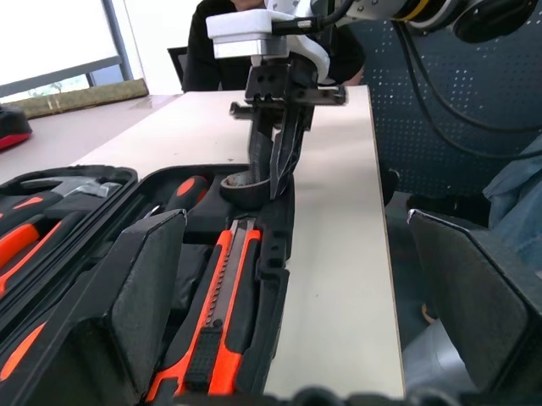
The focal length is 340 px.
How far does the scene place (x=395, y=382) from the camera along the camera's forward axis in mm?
158

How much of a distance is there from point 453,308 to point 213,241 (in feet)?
0.595

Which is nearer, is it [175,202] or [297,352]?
[297,352]

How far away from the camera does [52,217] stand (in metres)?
0.261

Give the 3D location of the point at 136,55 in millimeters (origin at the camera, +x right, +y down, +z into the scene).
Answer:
(-497, -567, 1244)

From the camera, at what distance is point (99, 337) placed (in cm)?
5.9

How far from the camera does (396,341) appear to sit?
176 millimetres

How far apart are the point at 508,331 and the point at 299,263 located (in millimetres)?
170

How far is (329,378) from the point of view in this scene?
0.529 ft

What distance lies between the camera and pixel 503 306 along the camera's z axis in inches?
2.52

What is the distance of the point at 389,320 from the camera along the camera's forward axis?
0.614 feet

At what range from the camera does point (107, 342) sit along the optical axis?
0.197 ft

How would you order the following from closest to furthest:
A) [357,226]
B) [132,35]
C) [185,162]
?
[357,226] → [185,162] → [132,35]

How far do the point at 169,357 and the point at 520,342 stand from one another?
143 millimetres

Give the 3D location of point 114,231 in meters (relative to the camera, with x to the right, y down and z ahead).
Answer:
(-0.114, 0.019, 0.246)

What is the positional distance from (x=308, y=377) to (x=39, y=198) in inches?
10.36

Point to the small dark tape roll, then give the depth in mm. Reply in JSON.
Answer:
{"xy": [246, 189], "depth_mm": 260}

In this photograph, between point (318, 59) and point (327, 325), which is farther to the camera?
point (318, 59)
